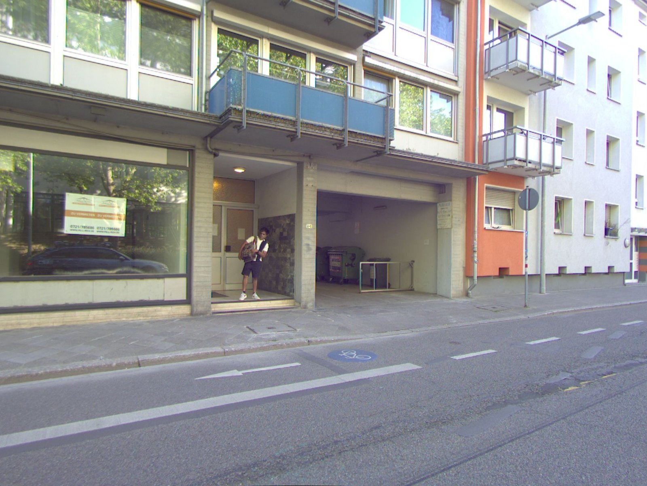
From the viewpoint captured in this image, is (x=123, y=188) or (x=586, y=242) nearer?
(x=123, y=188)

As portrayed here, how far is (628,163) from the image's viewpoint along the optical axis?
61.6 ft

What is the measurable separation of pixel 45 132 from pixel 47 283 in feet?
8.27

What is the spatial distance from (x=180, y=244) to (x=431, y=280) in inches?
319

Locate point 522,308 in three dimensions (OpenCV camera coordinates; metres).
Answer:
(5.17, 1.63, 10.71)

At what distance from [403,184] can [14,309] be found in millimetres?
9862

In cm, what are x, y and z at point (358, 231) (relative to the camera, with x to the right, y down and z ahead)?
(141, -44, 1622)

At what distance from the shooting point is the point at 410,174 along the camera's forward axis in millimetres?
11443

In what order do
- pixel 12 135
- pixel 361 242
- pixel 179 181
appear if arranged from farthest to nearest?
pixel 361 242, pixel 179 181, pixel 12 135

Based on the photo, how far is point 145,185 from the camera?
10754 millimetres

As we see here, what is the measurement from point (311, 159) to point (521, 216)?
844 cm

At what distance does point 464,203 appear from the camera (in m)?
12.6

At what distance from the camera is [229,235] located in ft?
36.1

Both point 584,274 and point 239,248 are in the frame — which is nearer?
point 239,248

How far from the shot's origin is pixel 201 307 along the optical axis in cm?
806

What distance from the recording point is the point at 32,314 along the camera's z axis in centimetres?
658

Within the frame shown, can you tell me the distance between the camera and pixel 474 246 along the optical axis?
501 inches

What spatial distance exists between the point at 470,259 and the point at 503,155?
10.2ft

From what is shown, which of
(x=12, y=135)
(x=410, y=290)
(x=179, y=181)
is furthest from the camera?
(x=410, y=290)

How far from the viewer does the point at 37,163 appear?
7.67 m

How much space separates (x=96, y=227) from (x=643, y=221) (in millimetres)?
22958

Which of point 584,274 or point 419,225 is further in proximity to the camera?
point 584,274

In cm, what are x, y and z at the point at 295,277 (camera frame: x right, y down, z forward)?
(-68, 80, 952)
